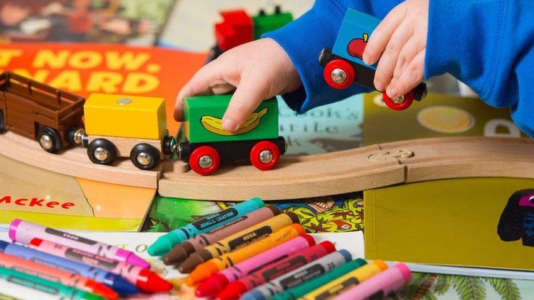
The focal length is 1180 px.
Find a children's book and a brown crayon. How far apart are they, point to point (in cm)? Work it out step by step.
Children's book: pixel (434, 118), depth: about 89.0 cm
Brown crayon: pixel (239, 240), depth: about 69.2 cm
Difference in the image plane: about 15.6 cm
Depth difference = 89.0 - 69.2 = 19.8 cm
Straight-line distance = sqrt(difference in the image plane^2 + depth difference^2) = sqrt(15.6^2 + 19.8^2) = 25.2 cm
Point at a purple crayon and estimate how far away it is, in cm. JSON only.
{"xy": [71, 241], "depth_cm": 68.6}
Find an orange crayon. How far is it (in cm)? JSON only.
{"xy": [242, 253], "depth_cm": 68.0}
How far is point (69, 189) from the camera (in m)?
0.772
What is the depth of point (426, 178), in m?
0.794
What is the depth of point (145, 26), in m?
1.036
